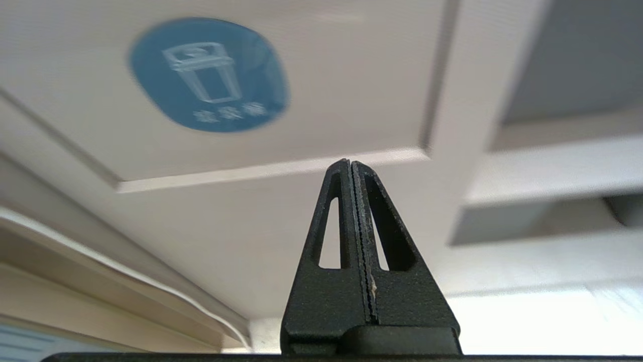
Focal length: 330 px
### Depth reading at the blue sticker near (208, 75)? Tell me briefly.
About 8.4 inches.

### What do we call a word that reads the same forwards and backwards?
It is called a palindrome.

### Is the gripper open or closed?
The gripper is closed, with its two fingers together.

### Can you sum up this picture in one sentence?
A black gripper points toward a pale cabinet-like panel bearing a blue sticker with a white bin icon and some writing.

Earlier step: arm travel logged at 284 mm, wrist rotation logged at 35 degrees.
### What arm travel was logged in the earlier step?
The arm travel was logged at 284 mm.

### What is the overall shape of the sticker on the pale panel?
Roughly round

